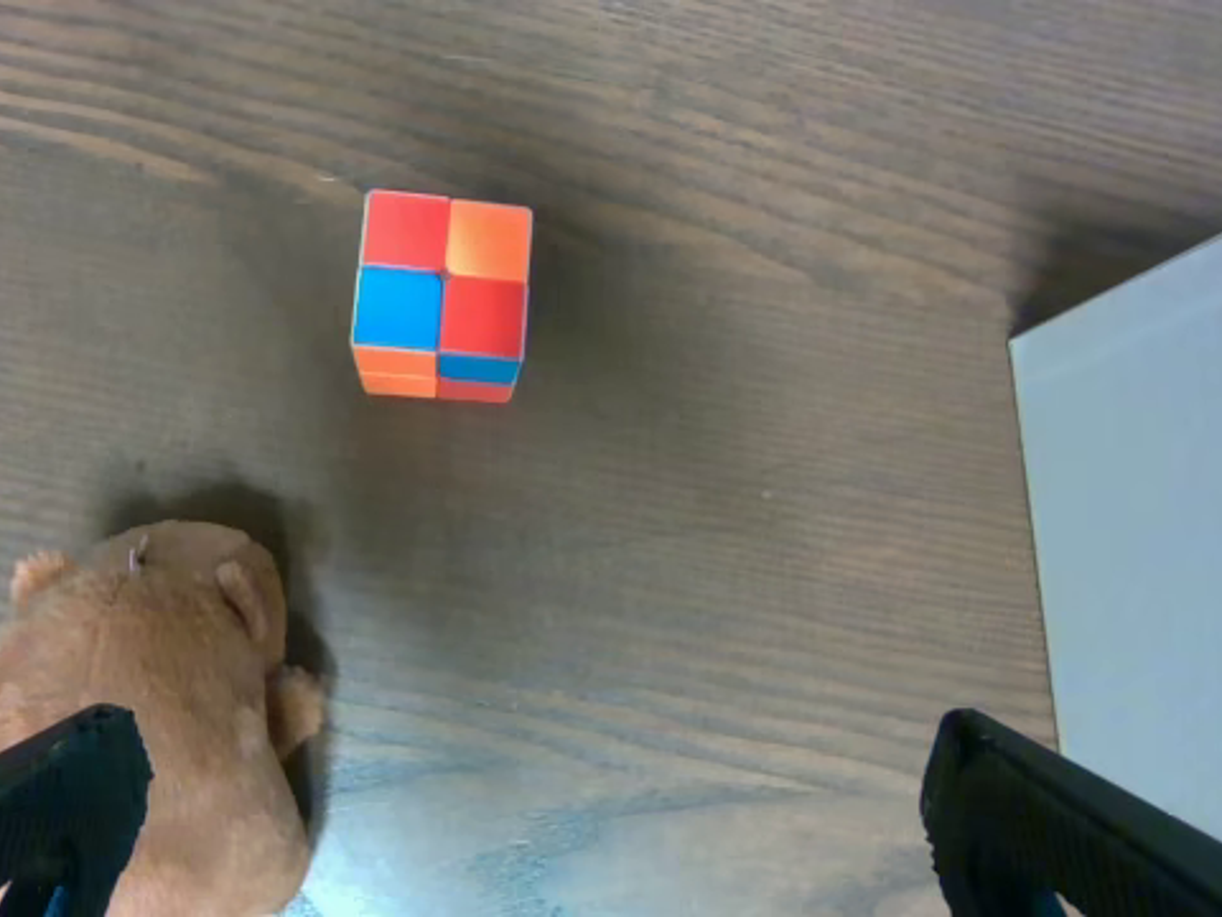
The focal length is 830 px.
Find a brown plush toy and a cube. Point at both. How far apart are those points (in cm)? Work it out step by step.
Brown plush toy: pixel (146, 627), depth ≈ 19.1 cm
Cube: pixel (441, 296), depth ≈ 24.0 cm
Difference across the image ≈ 10.7 cm
Depth difference = 24.0 − 19.1 = 4.9 cm
Total distance = √(difference across the image² + depth difference²) = √(10.7² + 4.9²) = 11.8 cm
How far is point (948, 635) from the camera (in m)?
0.290
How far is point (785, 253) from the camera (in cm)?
31.2
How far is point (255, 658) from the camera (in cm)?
21.6
